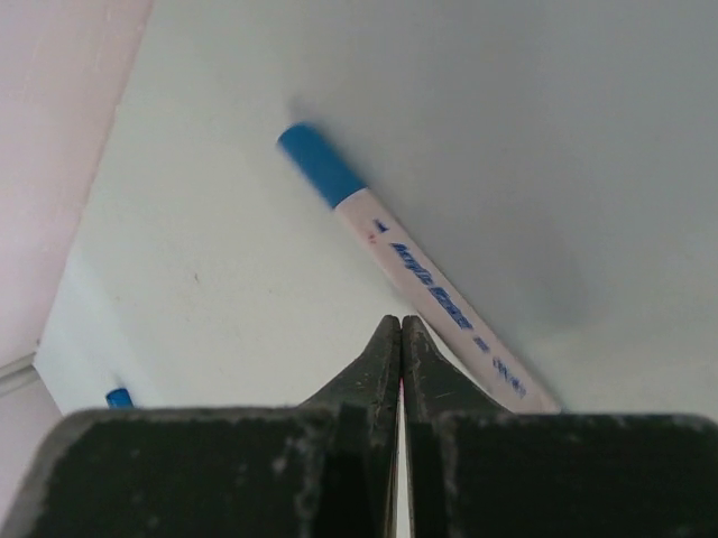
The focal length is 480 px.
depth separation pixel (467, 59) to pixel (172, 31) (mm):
74
